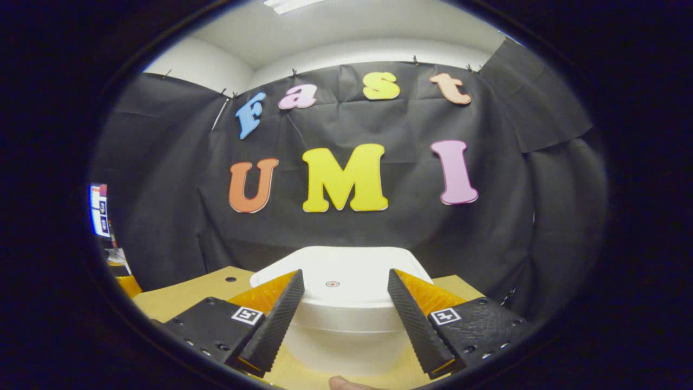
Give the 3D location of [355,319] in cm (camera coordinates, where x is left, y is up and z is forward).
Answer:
(-0.6, -12.3, 12.3)

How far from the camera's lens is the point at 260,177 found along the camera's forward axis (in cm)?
75.9

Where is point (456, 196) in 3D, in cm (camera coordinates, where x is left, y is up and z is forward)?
(-42.1, 1.9, 58.6)

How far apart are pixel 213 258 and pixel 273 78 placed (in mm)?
1474

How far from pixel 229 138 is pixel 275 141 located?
1.277ft

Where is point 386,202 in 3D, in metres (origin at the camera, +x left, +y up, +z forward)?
(-0.145, -0.009, 0.668)

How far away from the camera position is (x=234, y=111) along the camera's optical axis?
0.85 metres

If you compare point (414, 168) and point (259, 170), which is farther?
point (259, 170)

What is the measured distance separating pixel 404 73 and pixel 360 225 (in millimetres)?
955

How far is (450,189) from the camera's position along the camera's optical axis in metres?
0.60

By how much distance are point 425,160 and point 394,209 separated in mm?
262

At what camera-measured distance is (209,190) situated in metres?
0.77

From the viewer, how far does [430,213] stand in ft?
2.03

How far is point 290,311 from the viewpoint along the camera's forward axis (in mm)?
98

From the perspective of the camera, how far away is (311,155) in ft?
2.42

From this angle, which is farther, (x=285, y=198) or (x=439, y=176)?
(x=285, y=198)

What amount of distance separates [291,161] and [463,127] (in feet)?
2.69

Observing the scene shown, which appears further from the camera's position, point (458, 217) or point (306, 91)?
point (306, 91)

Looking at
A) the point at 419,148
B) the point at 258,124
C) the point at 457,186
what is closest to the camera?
the point at 457,186

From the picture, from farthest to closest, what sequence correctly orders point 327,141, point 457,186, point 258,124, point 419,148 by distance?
point 258,124 > point 327,141 > point 419,148 > point 457,186

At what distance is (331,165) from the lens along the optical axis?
0.72 metres

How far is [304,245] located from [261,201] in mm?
311

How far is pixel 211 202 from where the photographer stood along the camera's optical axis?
0.76 metres
